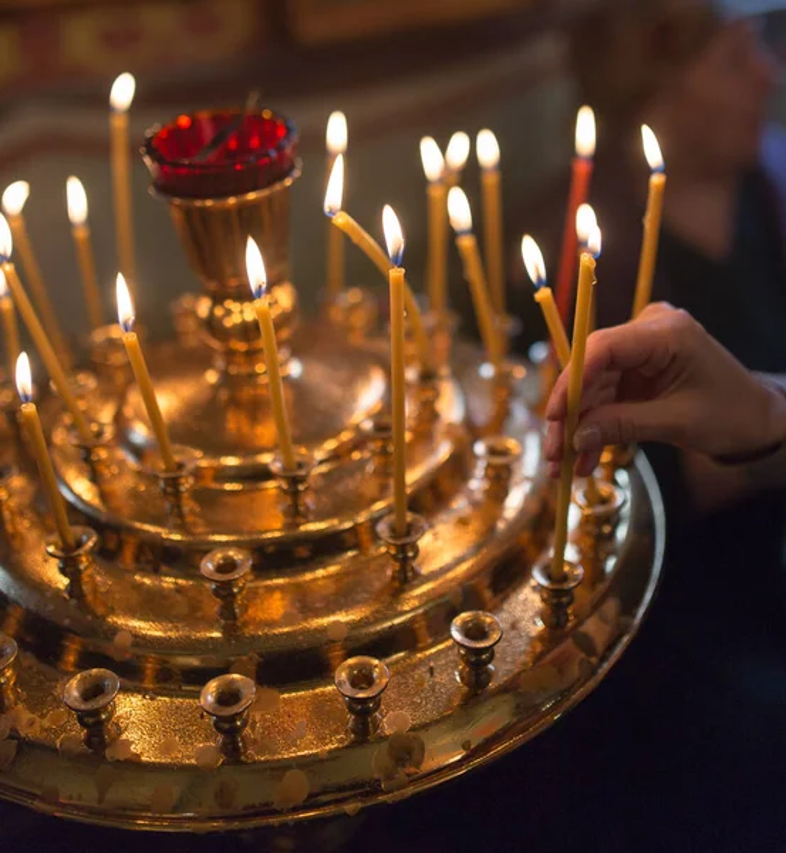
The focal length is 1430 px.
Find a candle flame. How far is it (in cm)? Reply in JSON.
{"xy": [255, 269], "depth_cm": 67.6}
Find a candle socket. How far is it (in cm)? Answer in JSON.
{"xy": [229, 710], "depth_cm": 64.6}
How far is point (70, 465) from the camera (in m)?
0.800
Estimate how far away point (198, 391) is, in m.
0.821
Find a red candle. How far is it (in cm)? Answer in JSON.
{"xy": [576, 204], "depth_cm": 89.3}
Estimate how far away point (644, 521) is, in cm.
79.4
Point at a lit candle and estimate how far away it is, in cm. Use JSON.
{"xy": [574, 401], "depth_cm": 68.2}
